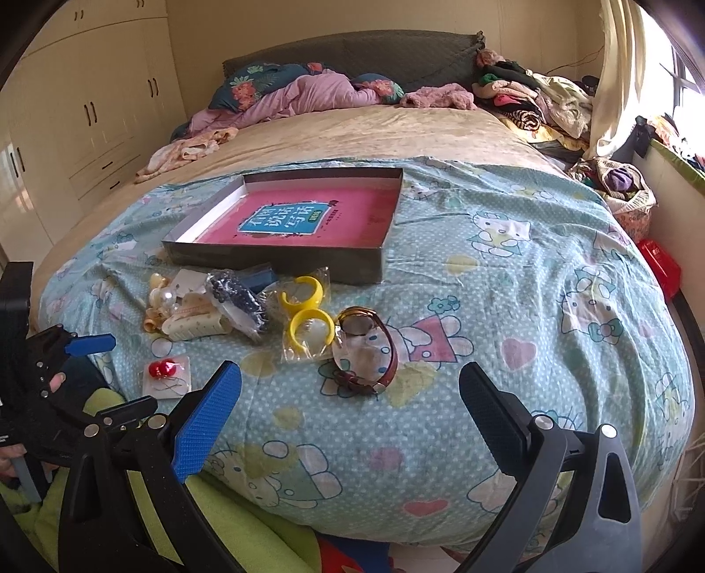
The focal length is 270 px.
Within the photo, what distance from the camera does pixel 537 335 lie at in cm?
19.5

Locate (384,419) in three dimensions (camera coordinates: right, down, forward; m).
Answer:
(0.024, 0.092, 0.174)

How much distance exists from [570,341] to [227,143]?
1.323 meters

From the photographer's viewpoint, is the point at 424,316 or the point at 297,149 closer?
the point at 424,316

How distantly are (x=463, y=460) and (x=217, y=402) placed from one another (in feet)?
0.532

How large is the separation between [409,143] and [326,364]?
2.146 ft

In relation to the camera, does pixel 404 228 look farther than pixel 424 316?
Yes

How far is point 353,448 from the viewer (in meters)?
0.167

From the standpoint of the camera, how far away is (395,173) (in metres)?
0.393

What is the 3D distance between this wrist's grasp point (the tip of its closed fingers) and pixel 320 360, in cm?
8.0

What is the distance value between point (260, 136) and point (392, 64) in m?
1.317

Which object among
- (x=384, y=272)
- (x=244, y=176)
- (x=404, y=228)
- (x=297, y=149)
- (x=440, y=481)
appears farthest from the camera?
(x=297, y=149)

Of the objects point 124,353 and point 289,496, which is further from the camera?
point 124,353

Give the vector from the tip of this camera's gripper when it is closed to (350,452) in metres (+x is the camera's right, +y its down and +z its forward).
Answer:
(-0.001, 0.078, 0.037)

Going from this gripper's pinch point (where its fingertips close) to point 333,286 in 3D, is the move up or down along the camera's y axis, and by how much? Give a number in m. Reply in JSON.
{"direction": "up", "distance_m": 0.039}

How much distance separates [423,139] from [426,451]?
0.754m

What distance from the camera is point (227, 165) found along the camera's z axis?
67.9 centimetres

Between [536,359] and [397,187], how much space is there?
324 millimetres

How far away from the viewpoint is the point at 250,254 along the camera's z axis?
270 mm

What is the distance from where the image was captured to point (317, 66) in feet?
4.674

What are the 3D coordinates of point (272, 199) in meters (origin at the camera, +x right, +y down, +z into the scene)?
(-0.134, -0.155, 0.434)

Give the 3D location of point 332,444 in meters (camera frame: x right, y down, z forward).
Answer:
(-0.012, 0.109, 0.169)

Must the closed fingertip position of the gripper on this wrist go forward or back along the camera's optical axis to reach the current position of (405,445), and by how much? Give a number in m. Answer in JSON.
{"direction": "forward", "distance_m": 0.034}

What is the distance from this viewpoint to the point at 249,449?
0.577ft

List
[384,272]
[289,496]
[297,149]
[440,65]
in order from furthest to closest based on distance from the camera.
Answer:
[440,65], [297,149], [384,272], [289,496]

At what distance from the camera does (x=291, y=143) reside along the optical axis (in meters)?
0.753

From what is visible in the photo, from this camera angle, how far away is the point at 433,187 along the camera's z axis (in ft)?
1.350
